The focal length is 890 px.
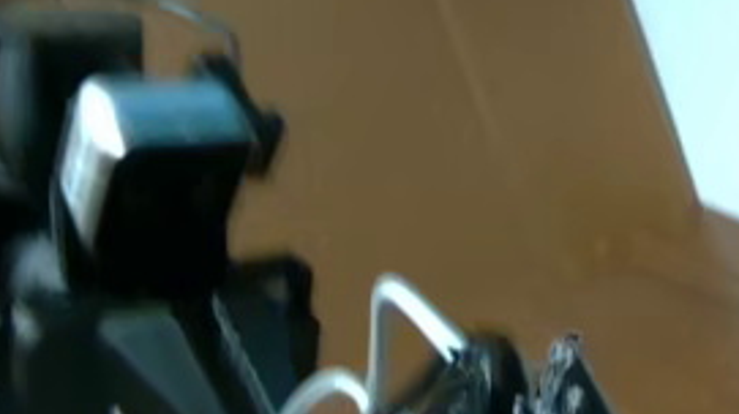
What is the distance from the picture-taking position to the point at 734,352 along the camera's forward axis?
2.531 feet

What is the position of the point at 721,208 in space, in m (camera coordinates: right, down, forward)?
(0.433, 0.003, 1.047)

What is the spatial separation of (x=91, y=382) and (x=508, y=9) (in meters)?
0.849

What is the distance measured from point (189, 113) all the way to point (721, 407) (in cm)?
60.1

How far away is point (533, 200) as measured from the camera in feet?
3.517

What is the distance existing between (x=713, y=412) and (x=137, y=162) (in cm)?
61.0

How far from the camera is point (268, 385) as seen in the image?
25.6cm

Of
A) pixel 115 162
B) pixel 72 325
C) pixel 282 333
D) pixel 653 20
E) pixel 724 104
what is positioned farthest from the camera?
pixel 653 20

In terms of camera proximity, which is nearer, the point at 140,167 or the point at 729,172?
the point at 140,167

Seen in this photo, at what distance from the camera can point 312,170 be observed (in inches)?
40.64

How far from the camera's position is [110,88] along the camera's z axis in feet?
0.787

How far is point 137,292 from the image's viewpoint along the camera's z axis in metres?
0.272

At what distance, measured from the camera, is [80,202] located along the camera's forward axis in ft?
0.818

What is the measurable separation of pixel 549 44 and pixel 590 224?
0.231 metres

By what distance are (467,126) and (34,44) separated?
30.58 inches

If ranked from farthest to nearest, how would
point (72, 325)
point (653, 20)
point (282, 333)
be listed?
point (653, 20) → point (282, 333) → point (72, 325)

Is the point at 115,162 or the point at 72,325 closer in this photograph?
the point at 115,162

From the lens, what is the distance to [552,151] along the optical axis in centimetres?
106.2

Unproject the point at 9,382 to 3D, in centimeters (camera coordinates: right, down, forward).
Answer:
(-9.4, 4.6, 25.9)

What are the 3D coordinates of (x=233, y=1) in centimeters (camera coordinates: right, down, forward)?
(-14.7, -22.8, 98.5)

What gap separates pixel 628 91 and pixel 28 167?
2.861 feet

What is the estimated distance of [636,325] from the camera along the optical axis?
0.892m

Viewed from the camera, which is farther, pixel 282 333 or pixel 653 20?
pixel 653 20
